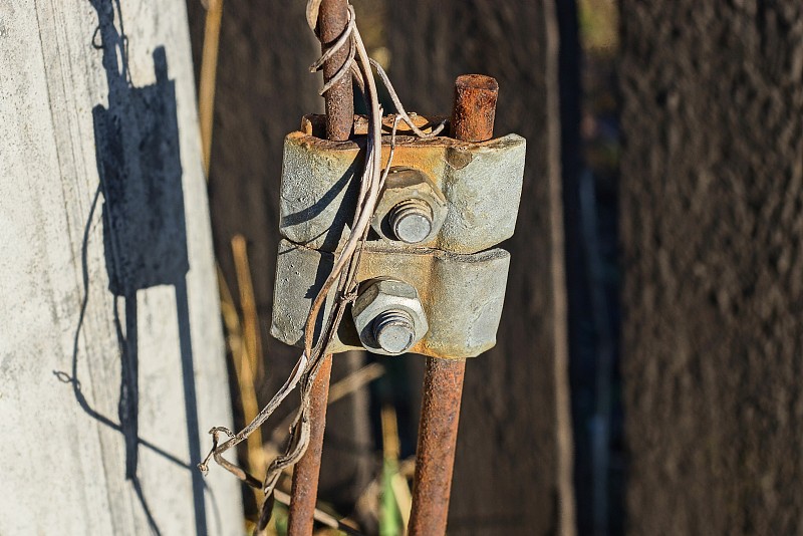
[request] What's your best estimate of how long the galvanized metal plate at pixel x=439, y=159 is in millimeters? Format: JSON
[reply] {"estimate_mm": 59}
[request] To pick up the hex nut at pixel x=410, y=208, how wide is it across in millimeters? Format: JSON
[reply] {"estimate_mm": 18}
[request] Give me the width of the hex bolt at pixel x=389, y=316, please. Measure in millimeters. Format: JSON
[reply] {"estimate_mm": 17}
[request] depth from camera for the hex bolt at pixel x=389, y=316
Measure in millimeters. Format: JSON
[reply] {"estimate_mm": 323}
